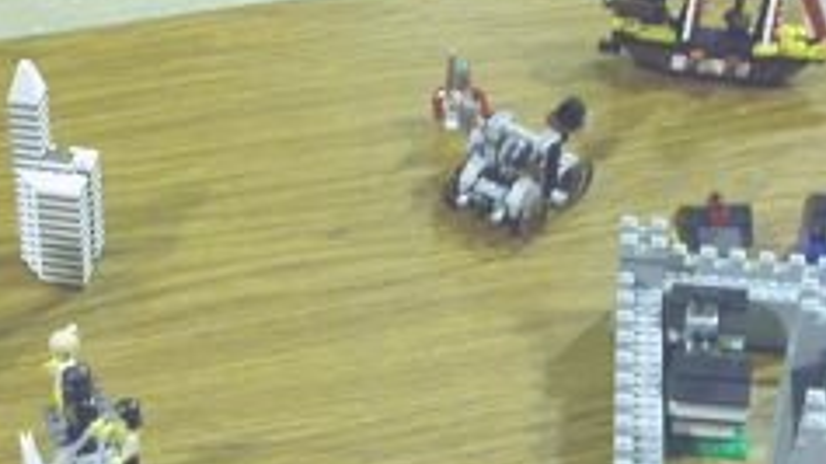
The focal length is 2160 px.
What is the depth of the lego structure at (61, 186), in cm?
117.1
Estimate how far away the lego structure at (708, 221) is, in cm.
122.5
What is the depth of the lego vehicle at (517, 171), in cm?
125.8
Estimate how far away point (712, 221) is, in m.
1.21
